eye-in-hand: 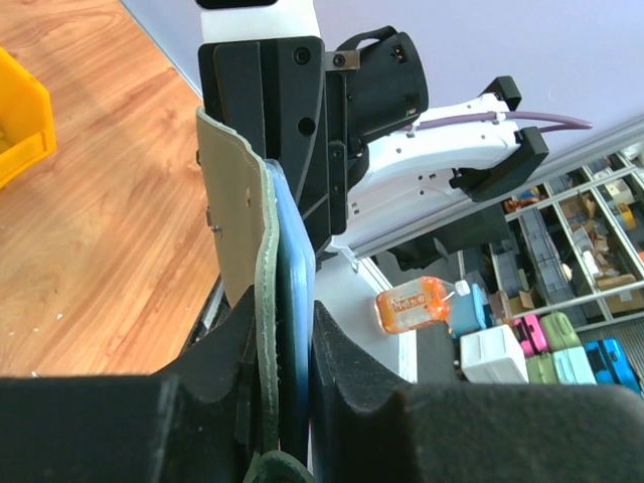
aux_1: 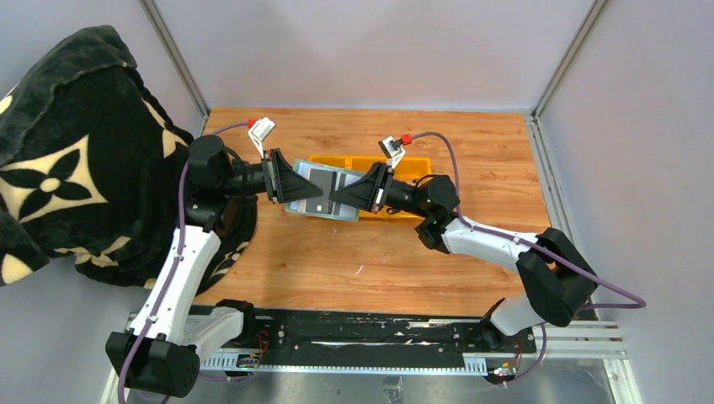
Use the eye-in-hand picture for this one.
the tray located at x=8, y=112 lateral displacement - 28.8 centimeters left
